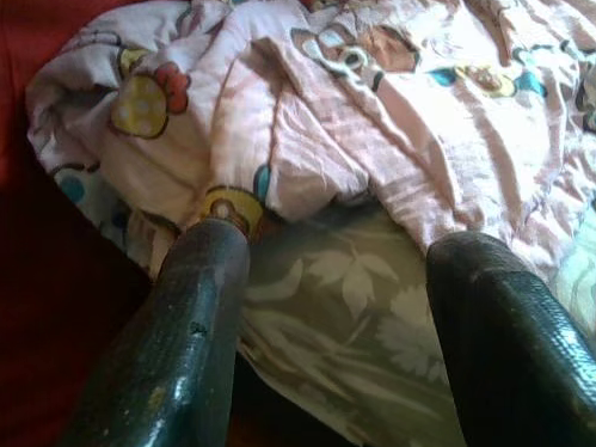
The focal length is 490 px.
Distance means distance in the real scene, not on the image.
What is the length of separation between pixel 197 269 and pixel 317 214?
39.8 cm

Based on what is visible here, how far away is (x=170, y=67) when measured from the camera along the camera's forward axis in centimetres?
46.5

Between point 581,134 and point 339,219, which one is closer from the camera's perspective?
point 339,219

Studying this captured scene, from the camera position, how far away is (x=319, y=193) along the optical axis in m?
0.422

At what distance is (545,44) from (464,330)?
2.636ft

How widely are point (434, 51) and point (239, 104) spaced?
1.185 feet

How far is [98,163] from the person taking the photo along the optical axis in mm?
482

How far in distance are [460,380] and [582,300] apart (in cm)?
39.8

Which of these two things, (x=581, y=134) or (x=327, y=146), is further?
(x=581, y=134)

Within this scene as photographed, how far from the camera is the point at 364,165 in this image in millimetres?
449

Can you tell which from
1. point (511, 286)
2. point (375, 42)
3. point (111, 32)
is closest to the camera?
point (511, 286)

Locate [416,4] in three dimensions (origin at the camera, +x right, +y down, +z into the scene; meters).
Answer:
(0.201, -0.373, 0.816)

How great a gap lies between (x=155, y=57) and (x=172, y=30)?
0.309 feet

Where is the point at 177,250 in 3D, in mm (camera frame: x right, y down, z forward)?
(-22, 5, 88)

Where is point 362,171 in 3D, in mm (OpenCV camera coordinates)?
(59, -47, 441)

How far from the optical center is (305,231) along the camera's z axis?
18.50 inches

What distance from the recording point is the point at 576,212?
1.516 ft

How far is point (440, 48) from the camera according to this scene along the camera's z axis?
0.689 metres

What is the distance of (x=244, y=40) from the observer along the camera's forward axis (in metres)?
0.520

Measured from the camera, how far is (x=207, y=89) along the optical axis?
1.493 ft

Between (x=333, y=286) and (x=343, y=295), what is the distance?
0.042 ft

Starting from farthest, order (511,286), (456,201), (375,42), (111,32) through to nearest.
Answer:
(375,42)
(111,32)
(456,201)
(511,286)

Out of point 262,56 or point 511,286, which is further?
point 262,56
